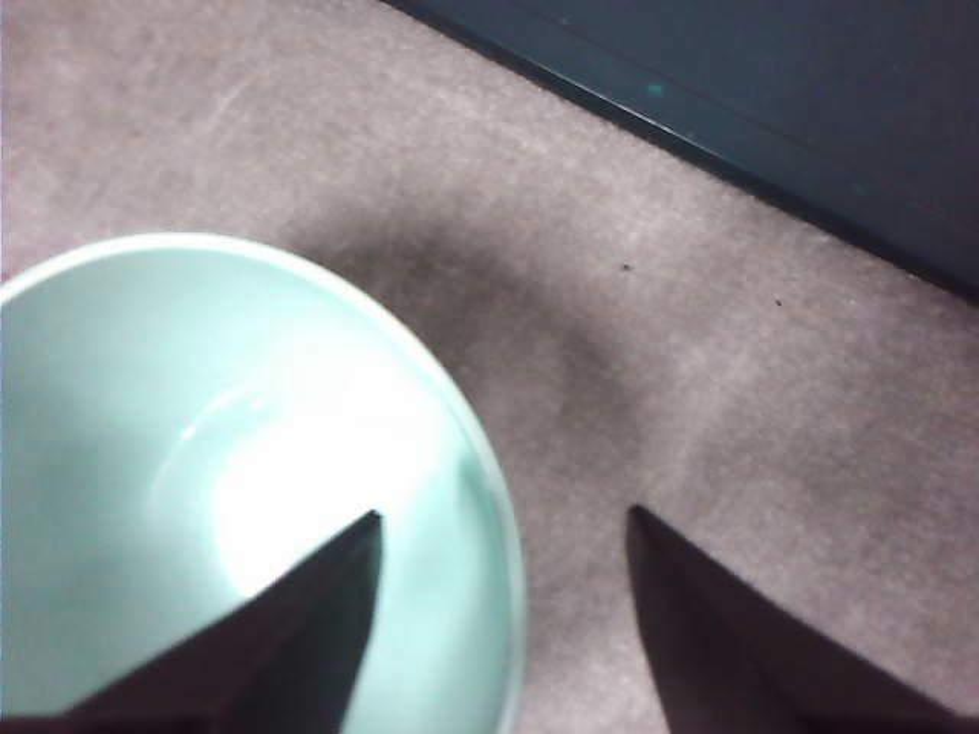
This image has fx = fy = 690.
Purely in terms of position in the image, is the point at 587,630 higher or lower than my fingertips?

Lower.

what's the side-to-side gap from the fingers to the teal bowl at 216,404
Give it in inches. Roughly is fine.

Left by 3 in.

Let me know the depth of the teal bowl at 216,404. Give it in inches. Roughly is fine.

6 in.

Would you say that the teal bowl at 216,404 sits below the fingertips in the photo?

No.

